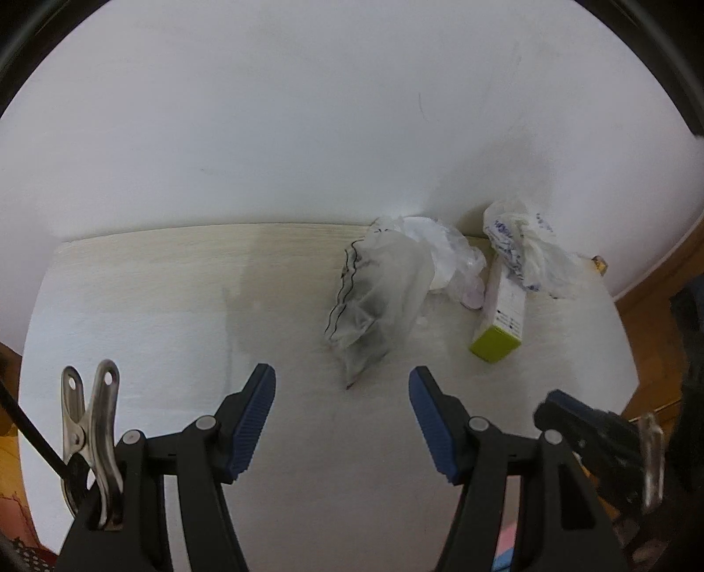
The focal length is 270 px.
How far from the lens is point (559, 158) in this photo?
0.256 metres

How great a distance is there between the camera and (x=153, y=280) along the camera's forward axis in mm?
237

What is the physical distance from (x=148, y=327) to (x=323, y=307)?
0.595 feet

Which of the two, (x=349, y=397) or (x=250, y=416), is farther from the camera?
(x=349, y=397)

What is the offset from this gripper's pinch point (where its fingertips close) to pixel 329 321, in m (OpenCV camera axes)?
(-0.016, -0.013, 0.132)

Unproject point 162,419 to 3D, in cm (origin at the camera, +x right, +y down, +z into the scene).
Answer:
(-16.2, 10.5, 18.0)

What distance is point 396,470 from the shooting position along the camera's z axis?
0.675ft

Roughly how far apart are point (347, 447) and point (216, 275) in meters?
0.211

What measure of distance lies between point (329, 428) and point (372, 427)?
38 millimetres

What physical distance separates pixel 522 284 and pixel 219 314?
0.352 meters

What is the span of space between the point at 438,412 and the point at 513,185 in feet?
1.176

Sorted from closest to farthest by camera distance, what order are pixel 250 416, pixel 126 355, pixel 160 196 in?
1. pixel 250 416
2. pixel 126 355
3. pixel 160 196

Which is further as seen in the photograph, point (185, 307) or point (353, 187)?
point (353, 187)

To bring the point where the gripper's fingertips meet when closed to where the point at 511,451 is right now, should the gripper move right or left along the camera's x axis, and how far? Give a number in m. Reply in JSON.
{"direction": "right", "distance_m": 0.049}

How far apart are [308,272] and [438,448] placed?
0.234 meters

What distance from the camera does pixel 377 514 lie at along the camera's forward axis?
0.181 metres

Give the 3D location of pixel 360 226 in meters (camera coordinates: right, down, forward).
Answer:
(0.017, -0.091, 0.332)

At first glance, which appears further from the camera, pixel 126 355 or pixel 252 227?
pixel 252 227

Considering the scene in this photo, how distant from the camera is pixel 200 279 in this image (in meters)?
0.252

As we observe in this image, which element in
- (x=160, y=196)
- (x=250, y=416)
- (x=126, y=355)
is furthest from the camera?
(x=160, y=196)

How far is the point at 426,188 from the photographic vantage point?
11.91 inches

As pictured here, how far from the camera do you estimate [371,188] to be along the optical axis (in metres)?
0.293

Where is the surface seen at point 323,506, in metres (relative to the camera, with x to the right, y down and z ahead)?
(-0.019, 0.173, 0.178)

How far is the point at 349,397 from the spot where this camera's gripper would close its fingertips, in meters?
0.114

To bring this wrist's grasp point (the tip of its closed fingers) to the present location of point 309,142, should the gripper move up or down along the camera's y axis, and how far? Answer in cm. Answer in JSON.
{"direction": "up", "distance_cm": 18.8}

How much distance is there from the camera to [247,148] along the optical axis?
22.2cm

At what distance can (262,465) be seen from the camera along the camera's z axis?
18.5cm
